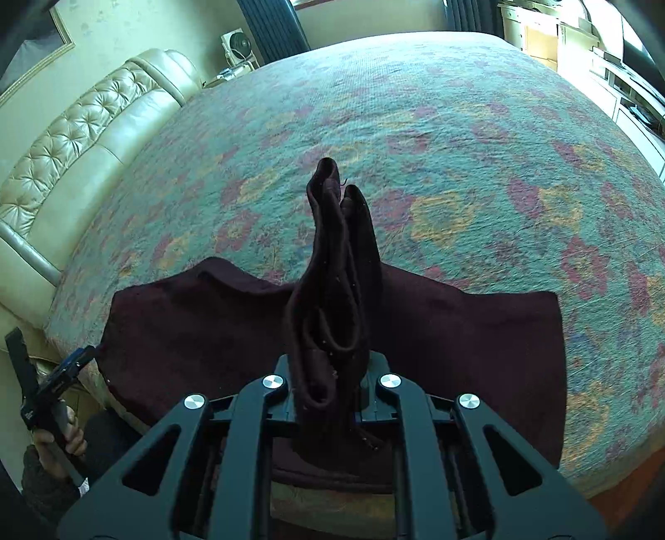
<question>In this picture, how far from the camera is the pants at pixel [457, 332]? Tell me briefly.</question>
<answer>About 6.8 inches.</answer>
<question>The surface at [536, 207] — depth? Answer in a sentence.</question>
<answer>The surface at [536, 207] sits about 8.4 inches away.</answer>
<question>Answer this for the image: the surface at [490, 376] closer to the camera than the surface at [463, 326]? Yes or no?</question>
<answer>Yes</answer>
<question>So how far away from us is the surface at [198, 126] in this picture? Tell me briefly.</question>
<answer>28.9 inches or so.</answer>
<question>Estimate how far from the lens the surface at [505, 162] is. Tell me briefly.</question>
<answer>Somewhere near 10.3 inches.</answer>
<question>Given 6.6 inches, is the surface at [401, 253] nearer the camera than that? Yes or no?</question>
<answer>No</answer>
